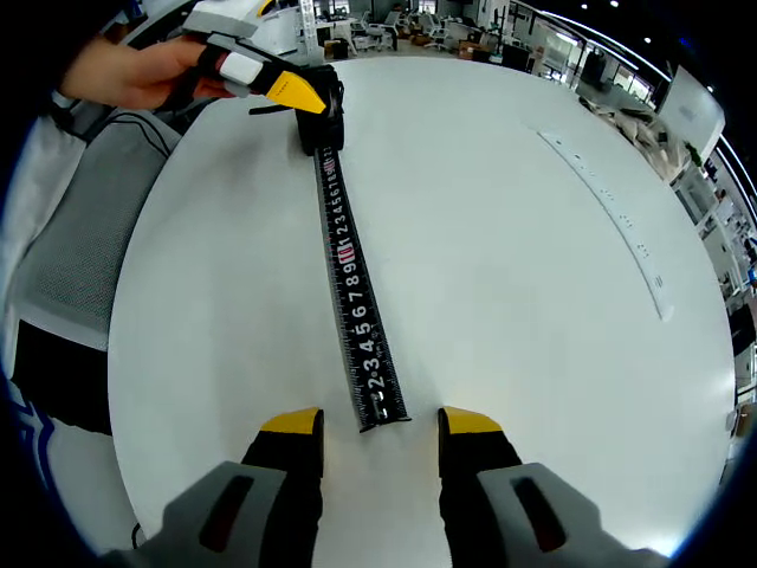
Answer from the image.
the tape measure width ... 2.3 cm.
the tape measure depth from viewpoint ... 11.5 cm.
